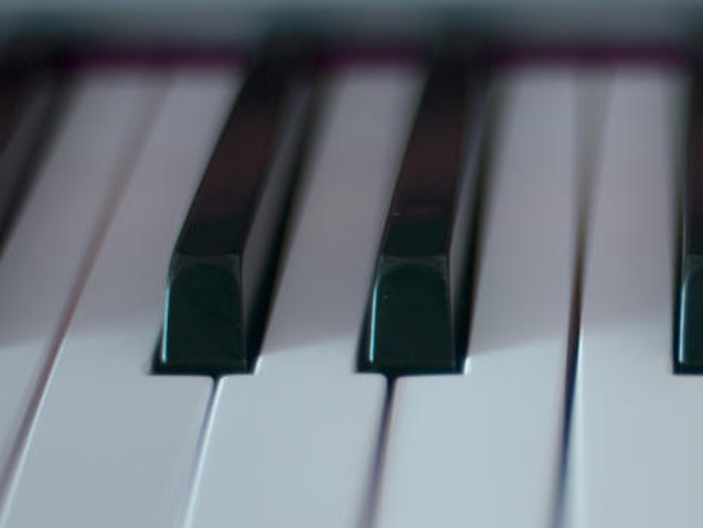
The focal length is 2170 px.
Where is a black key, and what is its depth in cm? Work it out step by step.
Pixel: (237, 225)
Endpoints: (194, 371), (285, 51)
Apparent span = sqrt((285 - 194)^2 + (371 - 51)^2) = 333 px
Actual span: about 4.9 cm
Distance = focal length * actual span / apparent span = 2170 * 4.9 / 333 = 31.9 cm
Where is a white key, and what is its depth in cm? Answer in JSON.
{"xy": [293, 458], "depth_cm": 29.8}
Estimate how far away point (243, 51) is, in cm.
37.1
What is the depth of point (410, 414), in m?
0.304
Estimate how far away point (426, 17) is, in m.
0.362
